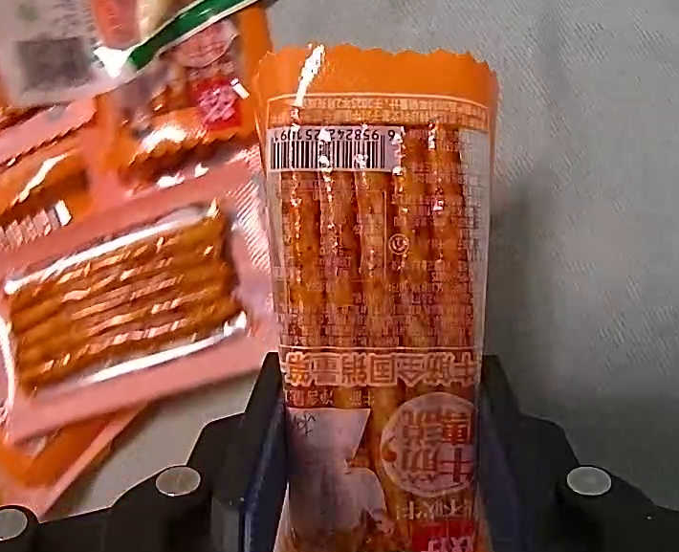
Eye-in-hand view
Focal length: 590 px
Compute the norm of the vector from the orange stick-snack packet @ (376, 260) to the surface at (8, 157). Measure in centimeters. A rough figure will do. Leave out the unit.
15

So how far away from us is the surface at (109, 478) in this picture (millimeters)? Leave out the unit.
167

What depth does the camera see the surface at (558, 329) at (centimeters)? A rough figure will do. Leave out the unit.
14

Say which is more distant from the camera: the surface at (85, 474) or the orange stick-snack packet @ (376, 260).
surface at (85, 474)

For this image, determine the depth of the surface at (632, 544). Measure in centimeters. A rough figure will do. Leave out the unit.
6

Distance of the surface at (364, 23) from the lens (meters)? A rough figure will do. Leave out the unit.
0.15

